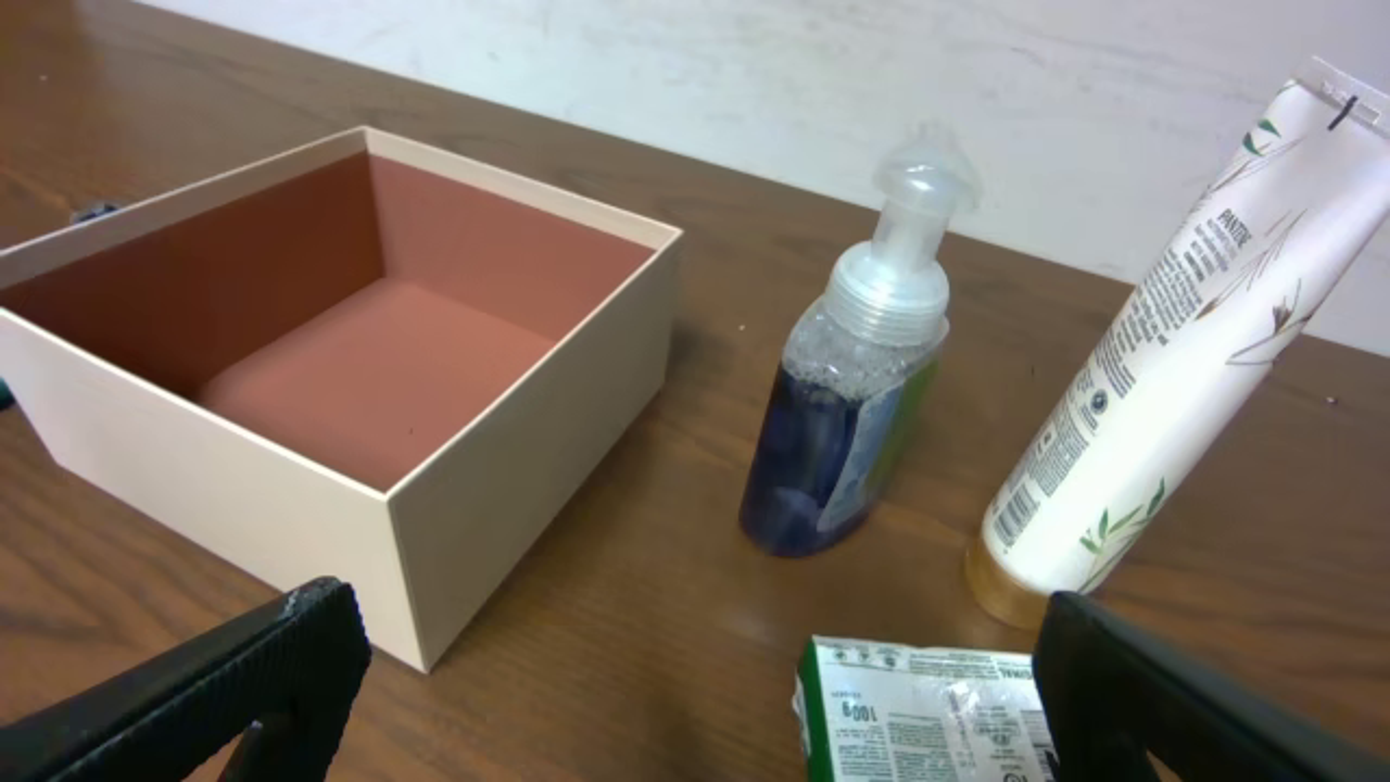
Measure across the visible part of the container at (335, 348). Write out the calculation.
Real span ≈ 21.3 cm
Edge pixels: (125, 208), (587, 472)
Span in the image = √((587 - 125)² + (472 - 208)²) = 532 px
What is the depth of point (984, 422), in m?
0.39
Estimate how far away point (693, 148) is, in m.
0.62
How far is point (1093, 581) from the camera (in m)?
0.27
